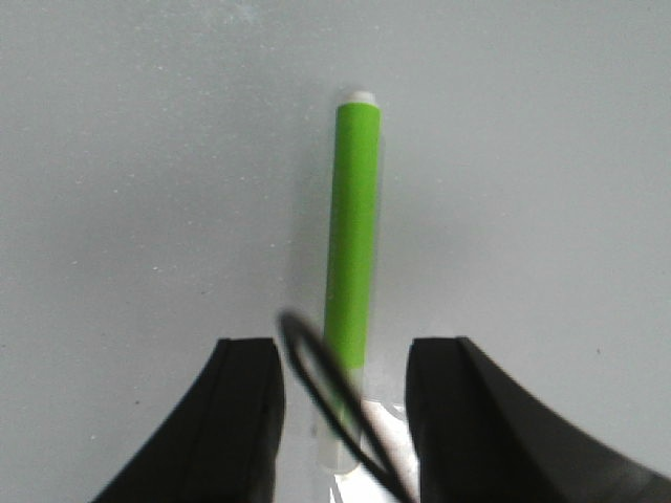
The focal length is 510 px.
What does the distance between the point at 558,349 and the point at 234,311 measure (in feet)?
0.402

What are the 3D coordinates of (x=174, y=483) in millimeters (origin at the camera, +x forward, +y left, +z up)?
(70, 21, -33)

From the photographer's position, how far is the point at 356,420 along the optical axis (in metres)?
0.190

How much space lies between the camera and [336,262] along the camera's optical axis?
0.189m

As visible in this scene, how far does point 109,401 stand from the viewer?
0.620 ft

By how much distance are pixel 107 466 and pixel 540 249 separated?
0.179 meters

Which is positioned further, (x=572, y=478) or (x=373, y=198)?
(x=373, y=198)

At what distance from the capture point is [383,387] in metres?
0.193

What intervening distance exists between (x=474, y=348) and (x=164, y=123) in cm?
14.3

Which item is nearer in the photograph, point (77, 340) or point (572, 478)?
point (572, 478)

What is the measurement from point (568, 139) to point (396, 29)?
0.078 m

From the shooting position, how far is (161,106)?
0.193 meters

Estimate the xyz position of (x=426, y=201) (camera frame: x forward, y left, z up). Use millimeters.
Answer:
(196, -36, 14)

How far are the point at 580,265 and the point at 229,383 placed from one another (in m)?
0.154

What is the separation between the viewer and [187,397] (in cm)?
9.0

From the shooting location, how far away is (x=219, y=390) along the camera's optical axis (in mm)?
92

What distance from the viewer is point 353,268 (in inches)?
7.39

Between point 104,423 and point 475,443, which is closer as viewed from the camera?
point 475,443

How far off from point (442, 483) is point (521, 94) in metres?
0.164

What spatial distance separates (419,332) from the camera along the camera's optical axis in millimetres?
194

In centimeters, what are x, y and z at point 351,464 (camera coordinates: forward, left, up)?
(19.1, -0.7, -8.3)
